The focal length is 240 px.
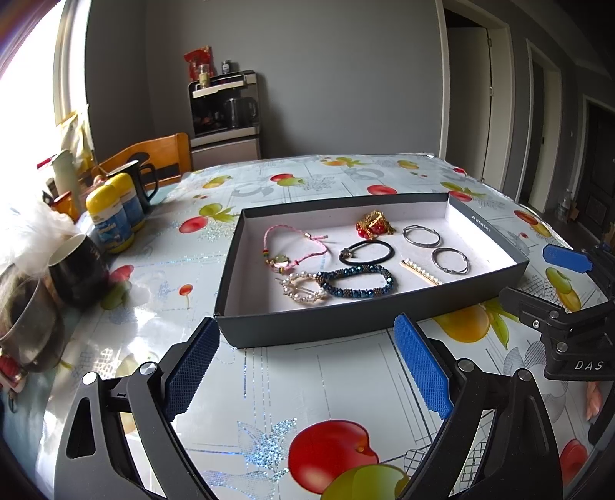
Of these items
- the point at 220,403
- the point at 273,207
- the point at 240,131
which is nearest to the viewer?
the point at 220,403

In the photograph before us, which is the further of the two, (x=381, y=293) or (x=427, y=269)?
(x=427, y=269)

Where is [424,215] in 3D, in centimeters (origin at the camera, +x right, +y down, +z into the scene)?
(16.9, -5.5, 30.9)

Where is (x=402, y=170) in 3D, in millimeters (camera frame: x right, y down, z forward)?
(229, -203, 517)

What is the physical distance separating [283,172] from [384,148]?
1.19 m

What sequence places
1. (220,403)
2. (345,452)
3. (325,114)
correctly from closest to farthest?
(345,452) → (220,403) → (325,114)

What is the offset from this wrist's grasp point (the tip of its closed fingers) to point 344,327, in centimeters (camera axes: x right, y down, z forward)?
(2.7, 1.8, 3.6)

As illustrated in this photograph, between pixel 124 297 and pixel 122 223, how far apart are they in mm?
148

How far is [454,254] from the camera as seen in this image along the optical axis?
0.798 ft

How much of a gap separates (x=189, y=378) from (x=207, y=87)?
138.5cm

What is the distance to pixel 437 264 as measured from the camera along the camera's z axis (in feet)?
0.75

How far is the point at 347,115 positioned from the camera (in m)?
1.28

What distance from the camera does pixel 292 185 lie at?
1.486ft

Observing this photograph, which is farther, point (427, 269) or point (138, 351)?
point (427, 269)

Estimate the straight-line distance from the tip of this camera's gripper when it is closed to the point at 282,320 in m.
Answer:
0.03

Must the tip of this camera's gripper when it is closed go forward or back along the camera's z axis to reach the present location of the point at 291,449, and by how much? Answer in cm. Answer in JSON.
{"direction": "back", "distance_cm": 2.3}

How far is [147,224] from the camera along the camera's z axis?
0.38 meters

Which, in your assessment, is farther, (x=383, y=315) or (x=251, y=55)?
(x=251, y=55)

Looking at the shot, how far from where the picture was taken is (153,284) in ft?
0.78

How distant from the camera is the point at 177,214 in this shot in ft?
1.28

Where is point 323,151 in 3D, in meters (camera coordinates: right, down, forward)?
(0.100, -0.653, 1.402)

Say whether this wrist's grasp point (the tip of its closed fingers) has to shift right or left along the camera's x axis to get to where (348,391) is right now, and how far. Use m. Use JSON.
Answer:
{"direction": "right", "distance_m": 0.028}

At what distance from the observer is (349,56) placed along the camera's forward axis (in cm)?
104.8

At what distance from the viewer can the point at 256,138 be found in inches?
39.75

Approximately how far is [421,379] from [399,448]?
0.254 ft

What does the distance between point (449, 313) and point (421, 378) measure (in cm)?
13.6

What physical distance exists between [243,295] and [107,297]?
19.6 centimetres
